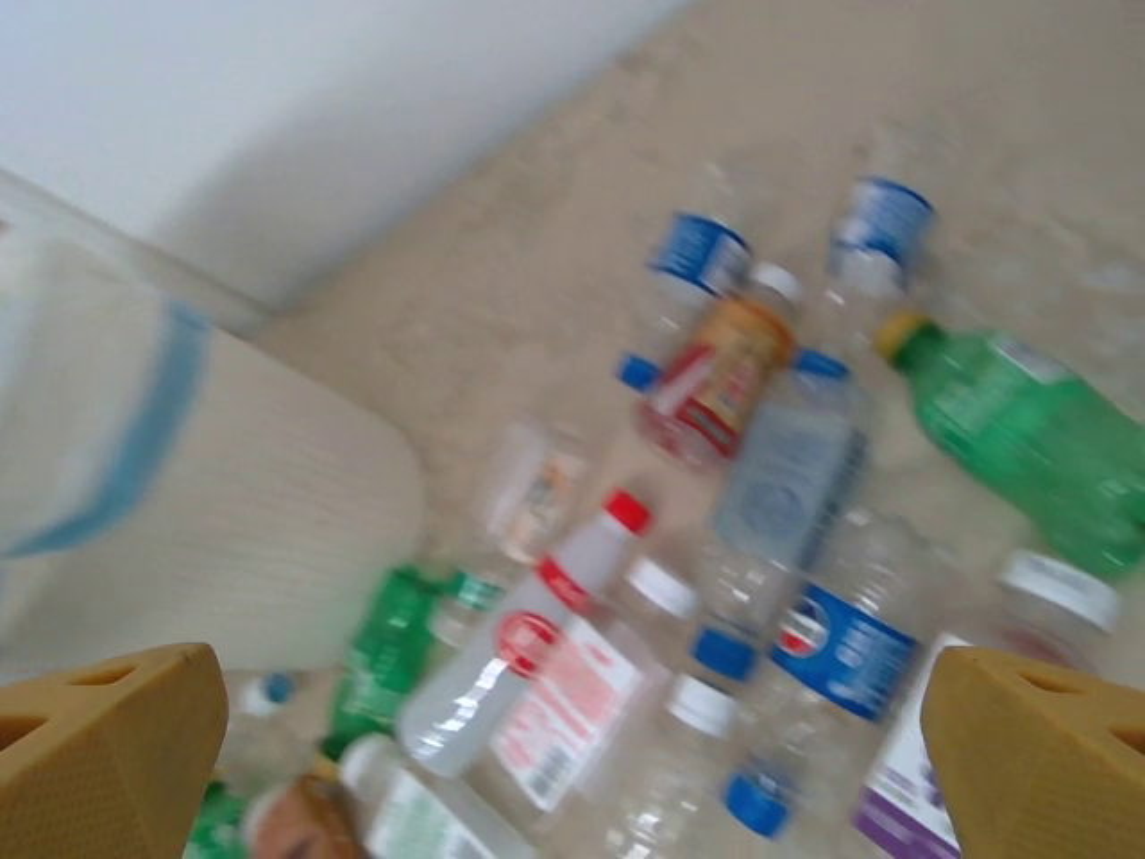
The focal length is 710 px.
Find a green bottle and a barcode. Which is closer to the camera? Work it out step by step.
Green bottle: pixel (1020, 419), depth ≈ 30.0 cm
Barcode: pixel (550, 773), depth ≈ 38.1 cm
Compare the depths: 30.0 < 38.1
Answer: green bottle
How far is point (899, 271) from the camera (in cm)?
37.3
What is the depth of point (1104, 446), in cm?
27.8
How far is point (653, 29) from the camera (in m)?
0.63
